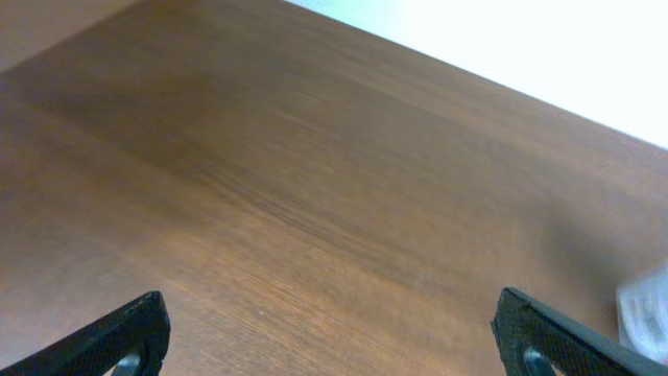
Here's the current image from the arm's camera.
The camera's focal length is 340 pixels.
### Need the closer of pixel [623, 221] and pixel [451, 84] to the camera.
Pixel [623, 221] is closest.

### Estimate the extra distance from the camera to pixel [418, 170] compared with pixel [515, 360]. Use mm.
Close to 348 mm.

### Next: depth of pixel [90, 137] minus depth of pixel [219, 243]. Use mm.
The gap is 52 mm.

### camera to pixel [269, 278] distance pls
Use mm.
It's roughly 325 mm from the lens.

